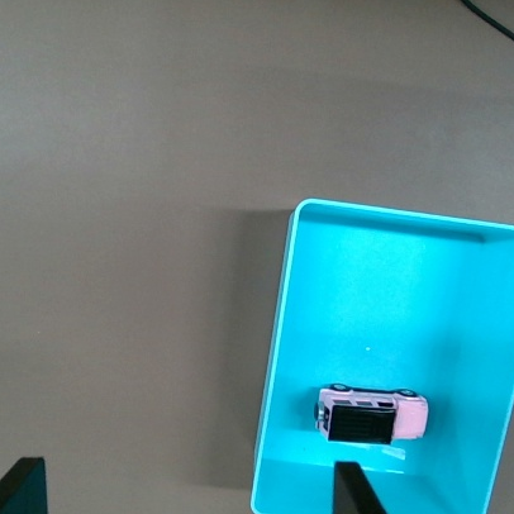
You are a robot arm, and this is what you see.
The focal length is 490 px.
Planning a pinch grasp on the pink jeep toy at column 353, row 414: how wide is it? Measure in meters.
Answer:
Probably around 0.058 m.
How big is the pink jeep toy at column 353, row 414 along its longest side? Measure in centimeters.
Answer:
About 11.9 cm, I think.
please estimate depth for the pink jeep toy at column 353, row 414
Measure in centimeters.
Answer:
Close to 50.8 cm.
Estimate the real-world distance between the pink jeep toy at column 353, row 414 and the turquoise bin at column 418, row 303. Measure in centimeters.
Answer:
Estimated: 14.1 cm.
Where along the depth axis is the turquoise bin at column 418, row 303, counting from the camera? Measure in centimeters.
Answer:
Approximately 53.4 cm.
